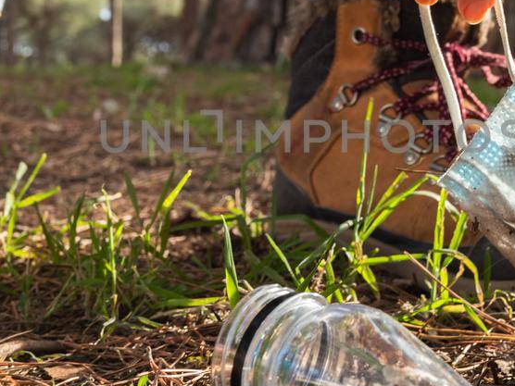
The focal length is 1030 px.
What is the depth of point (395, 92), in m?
0.496
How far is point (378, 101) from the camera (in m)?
0.496
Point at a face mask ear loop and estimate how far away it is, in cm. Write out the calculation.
Position in the image: (444, 77)
Edge pixels: (421, 6), (465, 146)
Size in pixels = sqrt((465 - 421)^2 + (146 - 6)^2) = 147 px
Actual size: about 5.2 cm
Distance from the camera = focal length * actual size / size in pixels = 1030 * 5.2 / 147 = 36.4 cm
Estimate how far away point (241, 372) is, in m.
0.320
